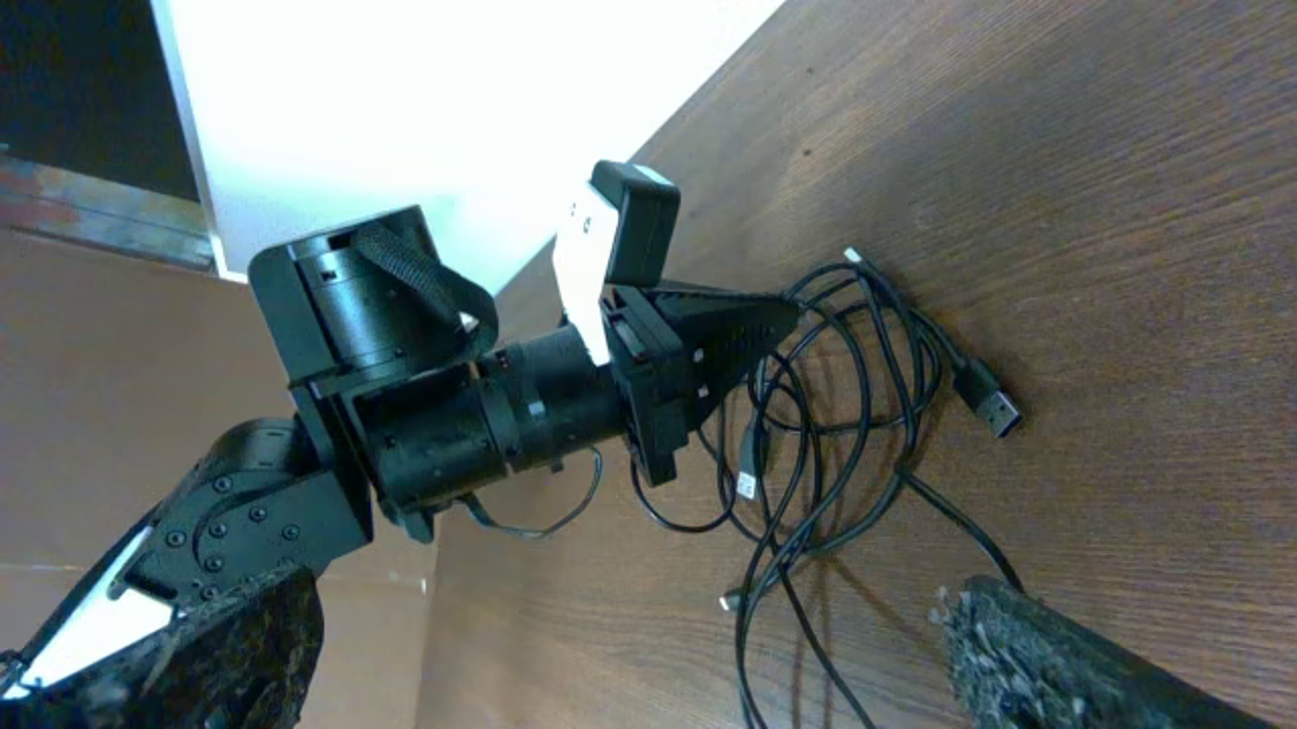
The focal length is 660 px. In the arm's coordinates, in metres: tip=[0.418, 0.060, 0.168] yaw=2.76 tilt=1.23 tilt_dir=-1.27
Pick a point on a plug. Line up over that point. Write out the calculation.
Plug: at (979, 387)
Where the gripper would land: (1219, 620)
Error right in the image ≈ -0.051 m
Error up in the image ≈ 0.082 m
Image right, in the arm's axes = (cos(yaw), sin(yaw)) = (cos(2.76), sin(2.76)) = (-0.928, 0.372)
Image up, in the arm's axes = (-sin(yaw), cos(yaw)) = (-0.372, -0.928)
Move = error right * image right + error up * image up = -0.051 * (-0.928, 0.372) + 0.082 * (-0.372, -0.928) = (0.017, -0.095) m
New position = tip + move = (0.418, 0.060) + (0.017, -0.095) = (0.435, -0.035) m
Distance to move = sqrt(0.017^2 + (-0.095)^2) = 0.097 m
Already lined up (within 0.02 m)? 0.097 >= 0.02, so no
